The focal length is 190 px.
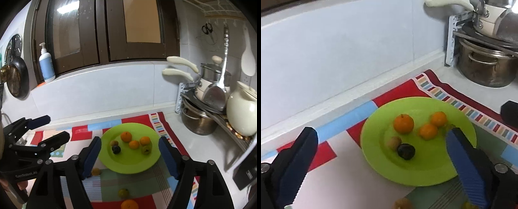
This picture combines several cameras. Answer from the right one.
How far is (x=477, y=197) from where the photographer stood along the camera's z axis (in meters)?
0.07

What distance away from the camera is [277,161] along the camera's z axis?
80 millimetres

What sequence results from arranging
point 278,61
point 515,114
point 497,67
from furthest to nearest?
point 497,67 → point 278,61 → point 515,114

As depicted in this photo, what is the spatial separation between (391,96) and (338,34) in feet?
0.64

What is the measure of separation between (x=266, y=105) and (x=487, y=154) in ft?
1.41

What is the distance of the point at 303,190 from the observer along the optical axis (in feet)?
0.94

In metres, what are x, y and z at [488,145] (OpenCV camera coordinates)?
(0.199, 0.088, 0.342)

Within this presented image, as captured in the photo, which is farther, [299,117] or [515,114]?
[299,117]

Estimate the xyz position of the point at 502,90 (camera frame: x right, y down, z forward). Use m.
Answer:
(0.323, -0.031, 0.473)

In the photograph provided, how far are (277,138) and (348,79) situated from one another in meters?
0.20

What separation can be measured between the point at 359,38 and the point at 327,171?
268 millimetres

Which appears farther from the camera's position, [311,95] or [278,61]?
[311,95]

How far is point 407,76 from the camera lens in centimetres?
49.4

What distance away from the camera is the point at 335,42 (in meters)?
0.34

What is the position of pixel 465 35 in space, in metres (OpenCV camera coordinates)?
(0.210, -0.180, 0.465)

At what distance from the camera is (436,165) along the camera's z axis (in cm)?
31.7

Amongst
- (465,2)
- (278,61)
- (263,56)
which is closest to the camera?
(263,56)

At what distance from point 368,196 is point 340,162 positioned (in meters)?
0.09

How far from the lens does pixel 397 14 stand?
395mm

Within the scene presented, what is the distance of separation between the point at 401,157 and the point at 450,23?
0.38 m

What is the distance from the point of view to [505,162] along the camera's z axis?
30.3 cm

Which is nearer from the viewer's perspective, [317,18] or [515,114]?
[515,114]

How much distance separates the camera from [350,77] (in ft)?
1.31
